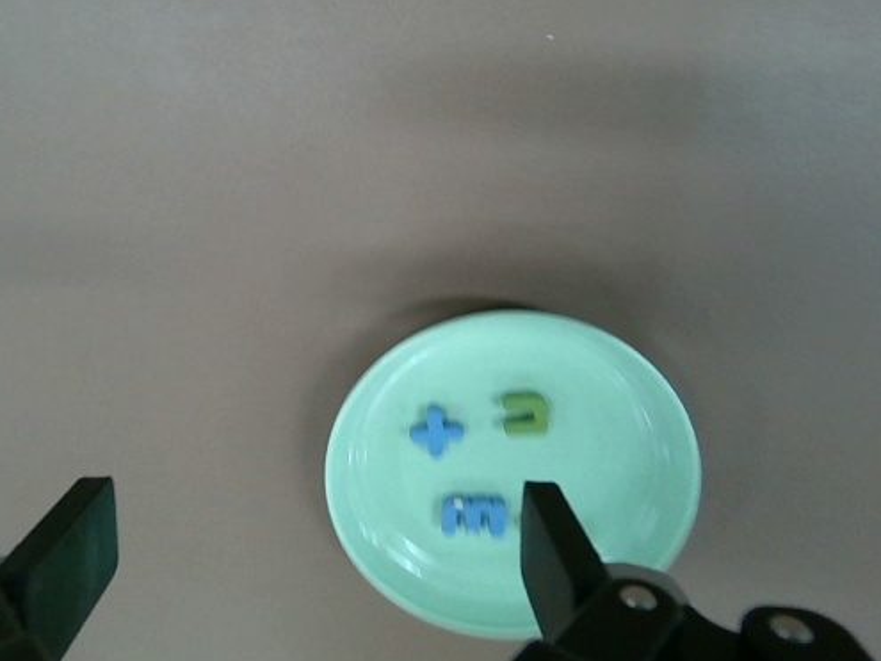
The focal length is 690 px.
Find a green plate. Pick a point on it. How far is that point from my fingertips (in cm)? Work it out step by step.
Where the fingertips would meet: pixel (318, 519), depth ~ 16.4 cm
Green plate: pixel (495, 401), depth ~ 38.4 cm
Forward = object depth - fingertip depth = 38.4 - 16.4 = 22.0 cm
Right of the fingertips ~ 8.5 cm
Down from the fingertips ~ 1.7 cm
Total distance = sqrt(forward**2 + right**2 + down**2) = sqrt(22.0**2 + 8.5**2 + 1.7**2) = 23.6 cm
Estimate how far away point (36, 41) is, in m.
0.354
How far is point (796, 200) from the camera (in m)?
0.347
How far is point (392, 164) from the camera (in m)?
0.358
